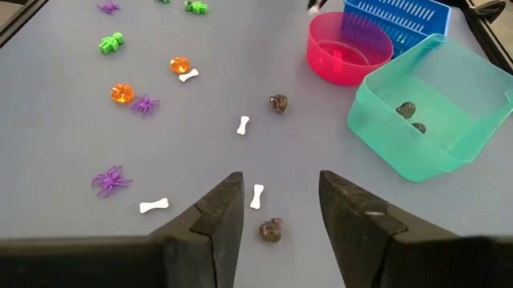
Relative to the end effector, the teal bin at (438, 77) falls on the right.
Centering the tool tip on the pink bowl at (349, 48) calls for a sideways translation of 5.4 in right.
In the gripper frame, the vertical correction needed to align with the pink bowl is 2.1 in up.
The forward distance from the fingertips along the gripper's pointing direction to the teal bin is 11.2 in.
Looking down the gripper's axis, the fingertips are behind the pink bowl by 13.3 in.
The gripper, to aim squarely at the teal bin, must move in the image up.
